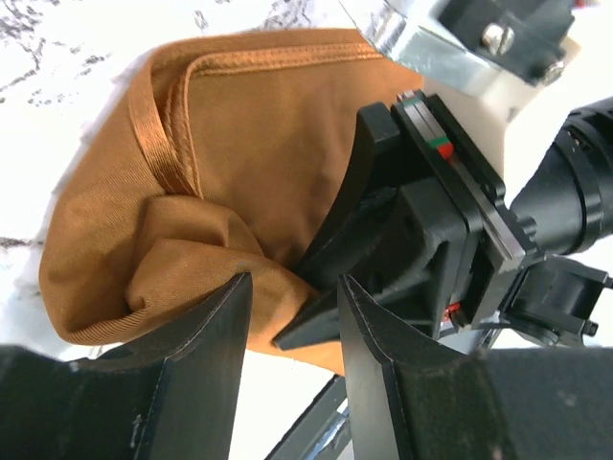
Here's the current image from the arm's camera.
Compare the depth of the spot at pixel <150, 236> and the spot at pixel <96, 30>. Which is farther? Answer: the spot at pixel <150, 236>
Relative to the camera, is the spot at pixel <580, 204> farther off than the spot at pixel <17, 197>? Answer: yes
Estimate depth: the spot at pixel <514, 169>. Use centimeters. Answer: ~11.5 centimeters
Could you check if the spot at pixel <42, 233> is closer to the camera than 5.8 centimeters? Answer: no
